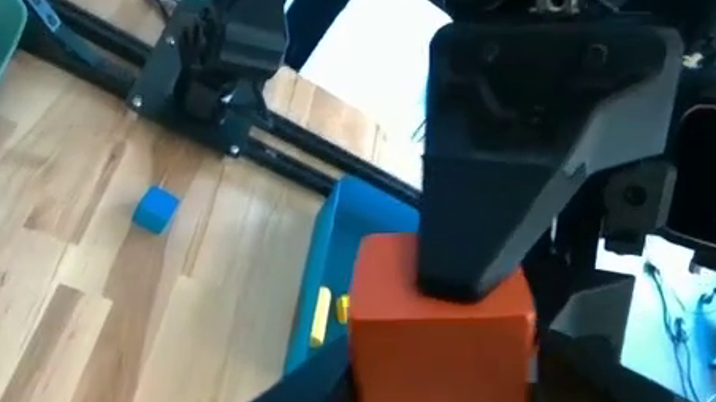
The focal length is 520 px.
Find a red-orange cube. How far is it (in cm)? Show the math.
Pixel: (441, 352)
Endpoints: (349, 342), (533, 342)
Apparent span = 533 − 349 = 184 px
Actual span ≈ 3.1 cm
Distance from the camera = focal length × actual span ÷ apparent span = 520 × 3.1 ÷ 184 = 8.8 cm
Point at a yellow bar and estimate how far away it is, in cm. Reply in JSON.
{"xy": [322, 312], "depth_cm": 55.6}
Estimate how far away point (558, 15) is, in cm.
11.9
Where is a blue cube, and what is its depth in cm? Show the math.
Pixel: (156, 206)
Endpoints: (145, 229), (165, 190)
Apparent span = √((165 − 145)² + (229 − 190)²) = 44 px
Actual span ≈ 4.2 cm
Distance from the camera = focal length × actual span ÷ apparent span = 520 × 4.2 ÷ 44 = 49.6 cm
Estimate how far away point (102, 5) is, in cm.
58.3
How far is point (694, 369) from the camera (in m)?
3.048
